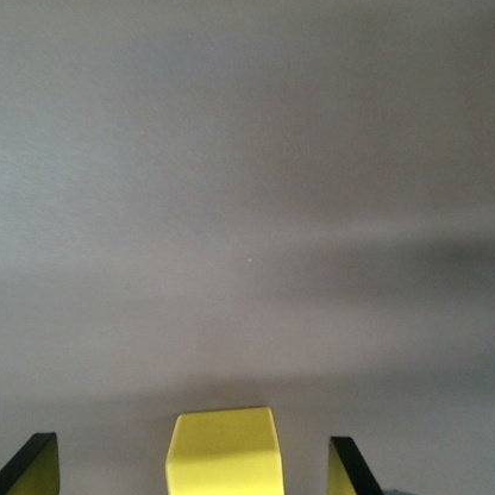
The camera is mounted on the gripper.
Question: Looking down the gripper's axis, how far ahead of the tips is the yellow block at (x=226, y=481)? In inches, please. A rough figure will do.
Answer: 1

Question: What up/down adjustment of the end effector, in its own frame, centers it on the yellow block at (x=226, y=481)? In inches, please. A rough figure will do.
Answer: 1 down

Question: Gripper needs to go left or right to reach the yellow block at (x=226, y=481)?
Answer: right

